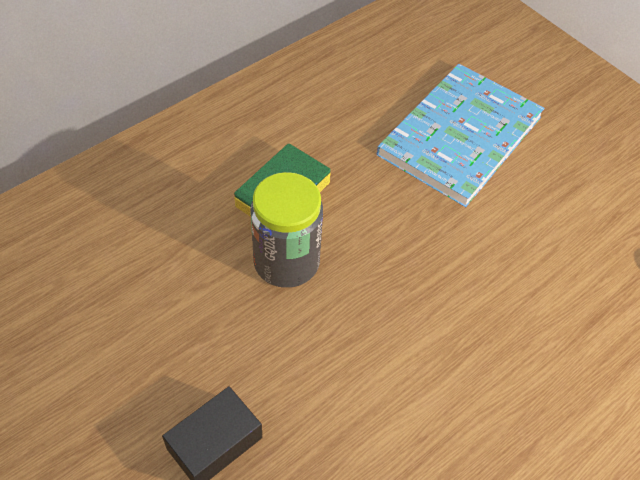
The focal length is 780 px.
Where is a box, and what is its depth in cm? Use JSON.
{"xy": [213, 436], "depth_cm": 74.2}
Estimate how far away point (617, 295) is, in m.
0.90
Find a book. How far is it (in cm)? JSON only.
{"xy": [460, 134], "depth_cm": 100.5}
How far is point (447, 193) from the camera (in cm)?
96.7
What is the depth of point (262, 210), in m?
0.79
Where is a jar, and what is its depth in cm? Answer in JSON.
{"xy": [286, 229], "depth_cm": 79.0}
